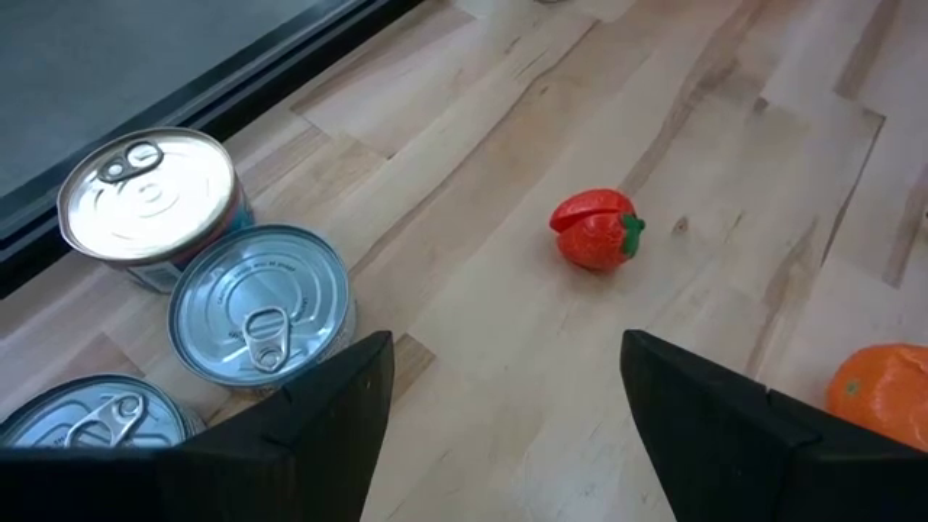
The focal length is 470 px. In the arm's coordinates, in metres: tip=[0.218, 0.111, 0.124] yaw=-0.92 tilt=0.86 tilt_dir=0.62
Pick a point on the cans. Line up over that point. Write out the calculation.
Cans: at (261, 308)
Going straight down, the gripper lands at: (478, 442)
Offset right in the picture ≈ -0.106 m
Offset up in the picture ≈ 0.056 m
Picture right, in the arm's axes = (cos(yaw), sin(yaw)) = (cos(-0.92), sin(-0.92)) = (0.606, -0.796)
Picture up, in the arm's axes = (-sin(yaw), cos(yaw)) = (0.796, 0.606)
Move = offset right · picture right + offset up · picture up = -0.106 · (0.606, -0.796) + 0.056 · (0.796, 0.606) = (-0.020, 0.118) m
New position = tip + move = (0.218, 0.111) + (-0.020, 0.118) = (0.198, 0.229) m
Length of the move = √((-0.020)² + 0.118²) = 0.120 m
Lined up already (within 0.02 m)? 0.120 ≥ 0.02, so no
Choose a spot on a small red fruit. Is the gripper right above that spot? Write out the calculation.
Small red fruit: at (595, 231)
Going straight down, the gripper lands at: (478, 442)
Offset right in the picture ≈ 0.062 m
Offset up in the picture ≈ 0.103 m
Picture right, in the arm's axes = (cos(yaw), sin(yaw)) = (cos(-0.92), sin(-0.92)) = (0.606, -0.796)
Picture up, in the arm's axes = (-sin(yaw), cos(yaw)) = (0.796, 0.606)
Move = offset right · picture right + offset up · picture up = 0.062 · (0.606, -0.796) + 0.103 · (0.796, 0.606) = (0.120, 0.013) m
New position = tip + move = (0.218, 0.111) + (0.120, 0.013) = (0.338, 0.124) m
Length of the move = √(0.120² + 0.013²) = 0.121 m
Lined up (within 0.02 m)? 0.121 ≥ 0.02, so no
